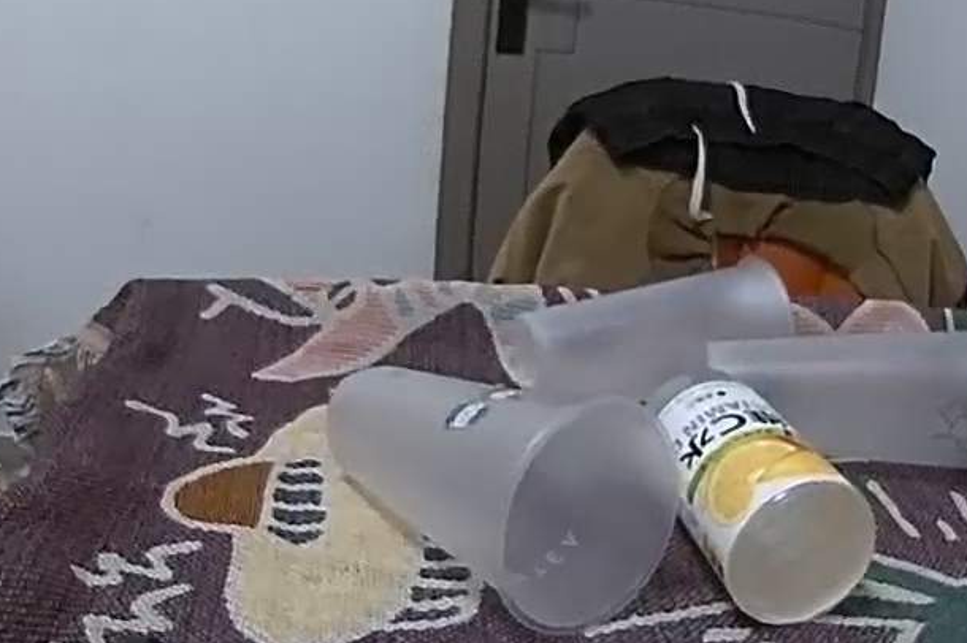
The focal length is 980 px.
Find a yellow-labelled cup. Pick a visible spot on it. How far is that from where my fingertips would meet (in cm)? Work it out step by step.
Where the fingertips would meet: pixel (591, 610), depth ≈ 13.1 cm
Yellow-labelled cup: pixel (763, 501), depth ≈ 33.9 cm
Forward = object depth - fingertip depth = 33.9 - 13.1 = 20.8 cm
Right of the fingertips ≈ 6.0 cm
Down from the fingertips ≈ 1.6 cm
Distance = √(forward² + right² + down²) = √(20.8² + 6.0² + 1.6²) = 21.7 cm
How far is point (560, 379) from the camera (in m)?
0.54
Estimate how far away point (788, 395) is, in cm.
49.6
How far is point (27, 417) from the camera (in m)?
0.52
